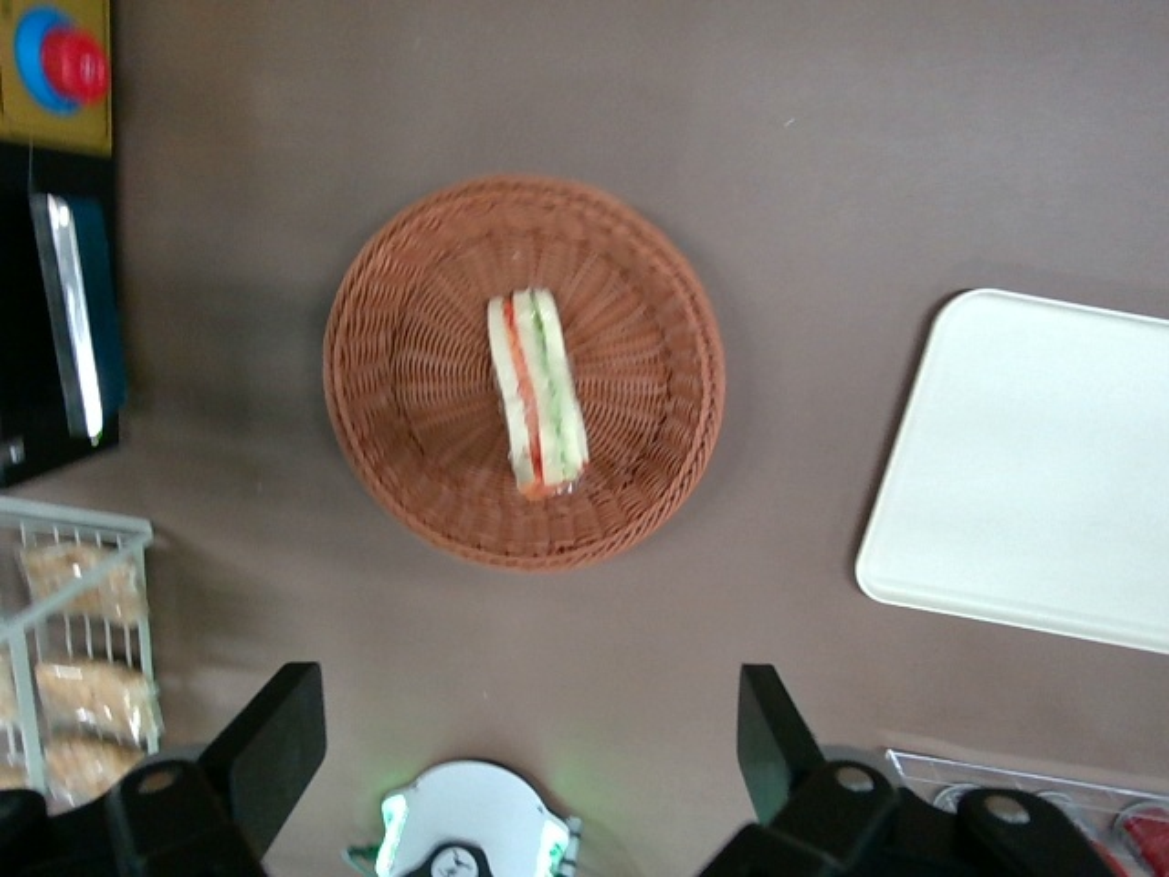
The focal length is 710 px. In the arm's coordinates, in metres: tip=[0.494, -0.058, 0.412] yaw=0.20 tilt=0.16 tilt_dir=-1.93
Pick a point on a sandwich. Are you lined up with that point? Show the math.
Sandwich: at (534, 391)
Spot straight below the gripper: (614, 362)
Offset right in the picture ≈ -0.050 m
Offset up in the picture ≈ -0.006 m
Picture right, in the arm's axes = (cos(yaw), sin(yaw)) = (cos(0.20), sin(0.20)) = (0.980, 0.199)
Picture up, in the arm's axes = (-sin(yaw), cos(yaw)) = (-0.199, 0.980)
Move = offset right × picture right + offset up × picture up = -0.050 × (0.980, 0.199) + (-0.006) × (-0.199, 0.980) = (-0.048, -0.016) m
Goal = tip + move = (0.494, -0.058) + (-0.048, -0.016) = (0.446, -0.074) m
Length of the move = √((-0.048)² + (-0.016)²) = 0.051 m
Lined up (within 0.02 m)? 0.051 ≥ 0.02, so no
